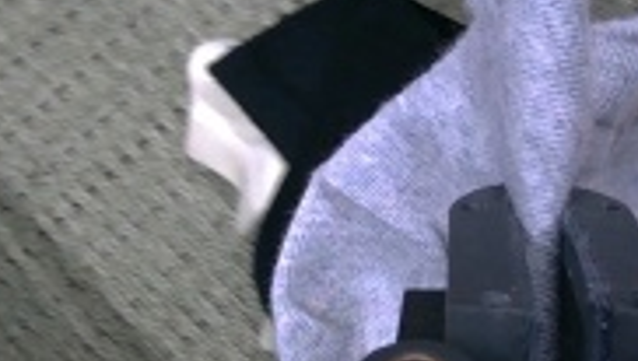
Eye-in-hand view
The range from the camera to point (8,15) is 38.1 cm.
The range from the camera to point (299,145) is 30.0 cm.
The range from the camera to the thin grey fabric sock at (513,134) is 11.8 cm.
